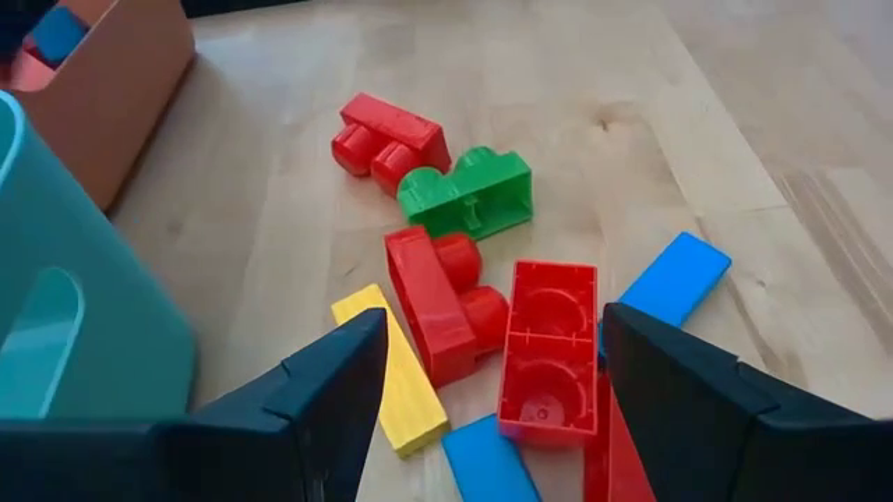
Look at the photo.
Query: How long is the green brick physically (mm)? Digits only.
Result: 62
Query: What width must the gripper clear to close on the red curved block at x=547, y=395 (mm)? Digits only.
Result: 31
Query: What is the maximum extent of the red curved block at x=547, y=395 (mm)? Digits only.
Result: 66
